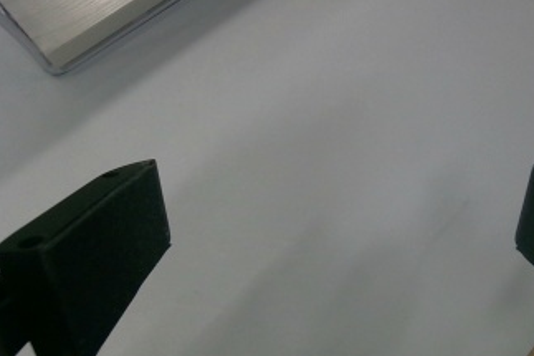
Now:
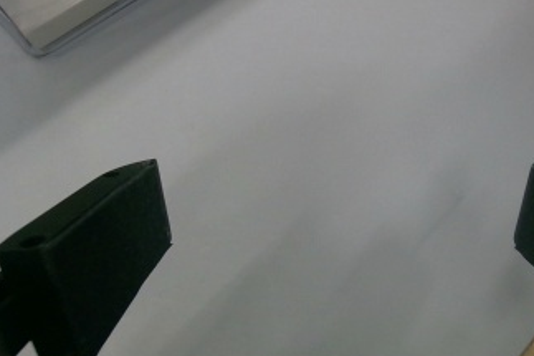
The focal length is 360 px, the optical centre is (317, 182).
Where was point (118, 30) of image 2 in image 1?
[132, 48]
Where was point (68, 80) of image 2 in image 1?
[85, 96]
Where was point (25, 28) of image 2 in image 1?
[46, 49]
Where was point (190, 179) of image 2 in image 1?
[203, 188]
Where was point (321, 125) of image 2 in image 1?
[328, 134]
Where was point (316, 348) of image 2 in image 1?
[327, 350]
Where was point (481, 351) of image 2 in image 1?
[490, 351]
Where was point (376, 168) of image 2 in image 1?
[382, 174]
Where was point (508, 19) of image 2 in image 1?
[507, 29]
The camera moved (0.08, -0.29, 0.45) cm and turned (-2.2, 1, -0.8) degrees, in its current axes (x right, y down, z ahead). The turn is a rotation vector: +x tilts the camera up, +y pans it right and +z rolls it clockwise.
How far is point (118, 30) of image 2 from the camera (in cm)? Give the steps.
In image 1: (132, 48)
Lens distortion: small
Corrected for the turn = (132, 48) rotated by (2.2, -1, 0.8) degrees = (123, 28)
Disparity in x = 123 - 118 = 5 px, too small to triangulate
Depth ~ 19.5 cm
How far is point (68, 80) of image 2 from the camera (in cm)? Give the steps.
In image 1: (85, 96)
Lens distortion: small
Corrected for the turn = (85, 96) rotated by (2.2, -1, 0.8) degrees = (75, 77)
Disparity in x = 75 - 68 = 7 px, too small to triangulate
Depth ~ 18.2 cm
